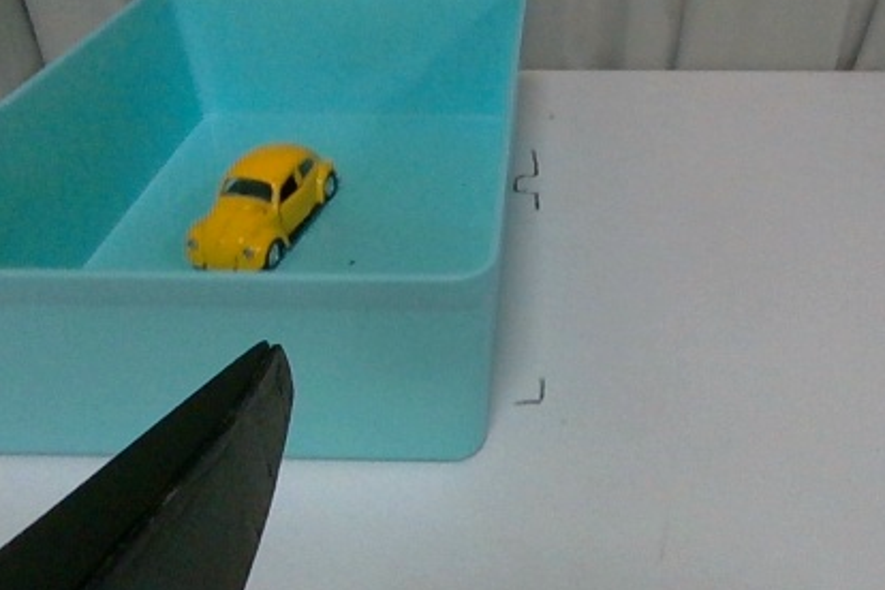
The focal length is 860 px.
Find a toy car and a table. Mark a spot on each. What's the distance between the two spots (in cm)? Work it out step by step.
Toy car: at (261, 206), depth ~ 43.5 cm
Table: at (843, 289), depth ~ 46.6 cm
Difference in the image plane ~ 31.1 cm
Depth difference = 46.6 - 43.5 = 3.1 cm
Straight-line distance = sqrt(difference in the image plane**2 + depth difference**2) = sqrt(31.1**2 + 3.1**2) = 31.3 cm
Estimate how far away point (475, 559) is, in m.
0.317
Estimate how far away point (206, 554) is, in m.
0.081
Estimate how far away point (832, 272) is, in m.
0.480
